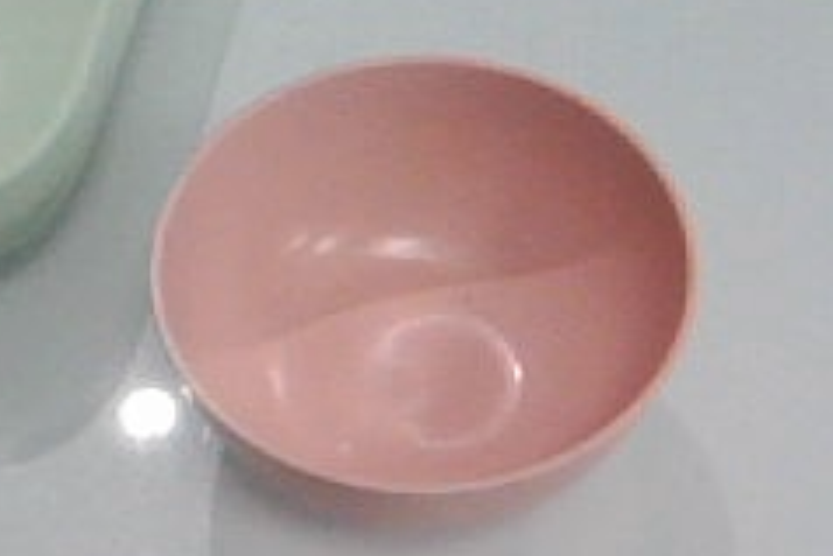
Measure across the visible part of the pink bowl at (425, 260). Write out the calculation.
Real span: about 13.2 cm
Edge pixels: (155, 278), (691, 278)
Span in the image = 691 - 155 = 536 px
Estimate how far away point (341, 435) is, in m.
0.469
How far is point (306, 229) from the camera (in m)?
0.469
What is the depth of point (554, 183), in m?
0.466
